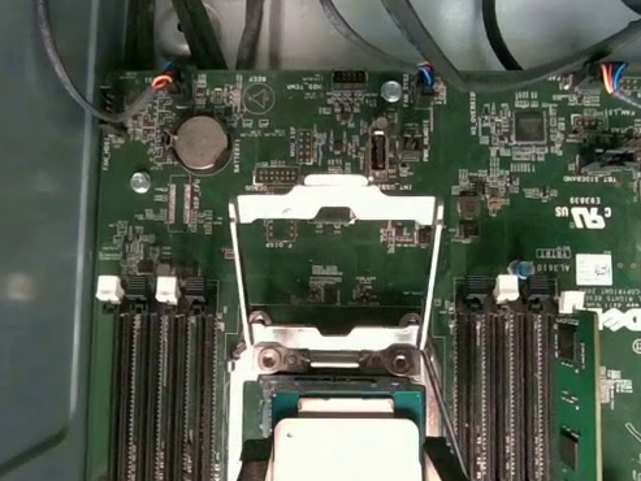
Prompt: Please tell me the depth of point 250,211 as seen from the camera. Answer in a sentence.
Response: The distance from the camera to point 250,211 comes out to 14.9 cm.

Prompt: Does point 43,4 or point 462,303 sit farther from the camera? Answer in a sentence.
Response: Of point 43,4 and point 462,303, the more distant from the viewpoint is point 462,303.

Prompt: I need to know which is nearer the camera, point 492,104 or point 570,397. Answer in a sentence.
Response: In the comparison between point 492,104 and point 570,397, the closer to the camera is point 570,397.

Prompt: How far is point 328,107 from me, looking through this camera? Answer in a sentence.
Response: Relative to the camera, point 328,107 sits at a depth of 19.6 cm.

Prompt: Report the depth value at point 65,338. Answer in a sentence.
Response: From the viewpoint of this photo, point 65,338 is 17.7 cm away.

